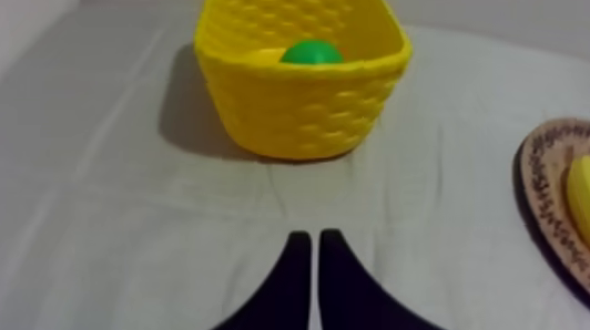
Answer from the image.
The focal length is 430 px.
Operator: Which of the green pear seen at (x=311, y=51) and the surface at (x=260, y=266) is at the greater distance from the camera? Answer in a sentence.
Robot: The green pear seen at (x=311, y=51) sits farther back.
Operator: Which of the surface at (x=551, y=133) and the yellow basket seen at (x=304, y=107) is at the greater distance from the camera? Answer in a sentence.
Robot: The surface at (x=551, y=133) sits farther back.
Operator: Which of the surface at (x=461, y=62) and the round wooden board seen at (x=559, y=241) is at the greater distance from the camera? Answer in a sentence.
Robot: The surface at (x=461, y=62) sits farther back.
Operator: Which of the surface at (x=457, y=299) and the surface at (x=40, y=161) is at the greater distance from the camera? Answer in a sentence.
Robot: The surface at (x=40, y=161) sits farther back.
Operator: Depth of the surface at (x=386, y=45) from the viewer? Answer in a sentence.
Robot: The camera is 412 mm from the surface at (x=386, y=45).
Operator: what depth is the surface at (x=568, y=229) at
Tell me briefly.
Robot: 355 mm, roughly.
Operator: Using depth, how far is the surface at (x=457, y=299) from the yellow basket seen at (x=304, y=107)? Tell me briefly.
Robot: Close to 200 mm.
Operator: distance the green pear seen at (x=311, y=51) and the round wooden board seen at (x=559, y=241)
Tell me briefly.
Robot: About 312 mm, straight-line.
